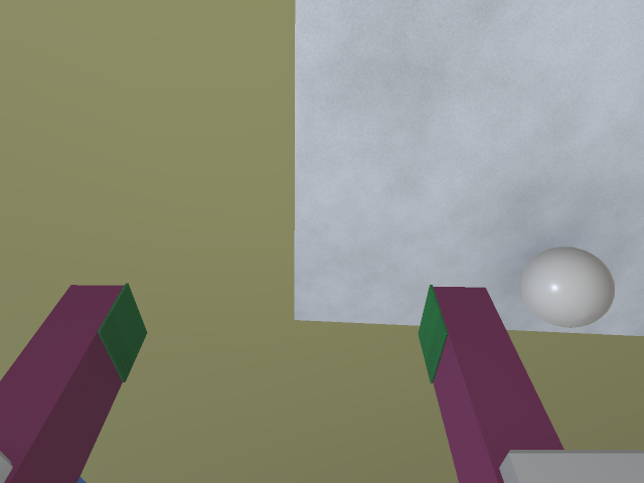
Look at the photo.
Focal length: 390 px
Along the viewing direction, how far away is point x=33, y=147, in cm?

17.8cm

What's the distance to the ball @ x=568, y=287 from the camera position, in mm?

179mm

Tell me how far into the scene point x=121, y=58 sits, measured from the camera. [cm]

15.5cm

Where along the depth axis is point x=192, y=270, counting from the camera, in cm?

22.2cm

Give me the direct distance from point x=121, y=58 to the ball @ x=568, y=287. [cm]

21.3cm

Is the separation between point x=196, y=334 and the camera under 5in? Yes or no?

No

